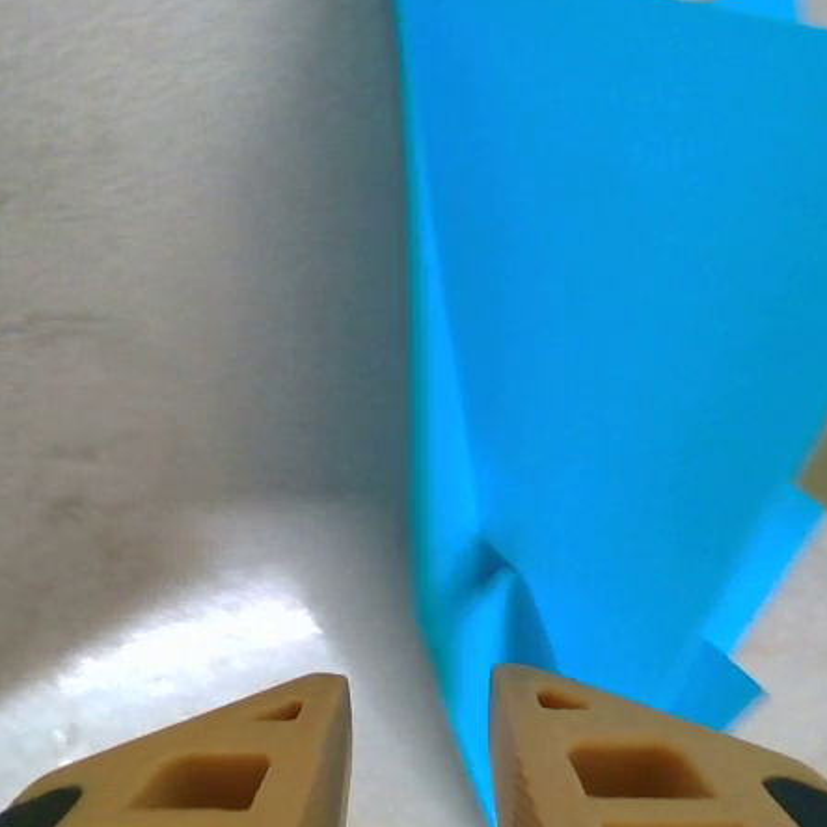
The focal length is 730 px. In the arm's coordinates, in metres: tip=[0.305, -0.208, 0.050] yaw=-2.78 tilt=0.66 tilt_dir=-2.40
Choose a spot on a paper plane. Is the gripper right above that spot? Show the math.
Paper plane: pixel (658, 328)
Going straight down, the gripper lands at: (299, 607)
Offset right in the image ~ 0.041 m
Offset up in the image ~ 0.046 m
Image right, in the arm's axes = (cos(yaw), sin(yaw)) = (cos(-2.78), sin(-2.78)) = (-0.935, -0.354)
Image up, in the arm's axes = (-sin(yaw), cos(yaw)) = (0.354, -0.935)
Move = offset right * image right + offset up * image up = 0.041 * (-0.935, -0.354) + 0.046 * (0.354, -0.935) = (-0.022, -0.058) m
Target = tip + move = (0.305, -0.208) + (-0.022, -0.058) = (0.283, -0.266) m
Length of the move = sqrt((-0.022)**2 + (-0.058)**2) = 0.062 m
Lined up (within 0.02 m)? 0.062 >= 0.02, so no
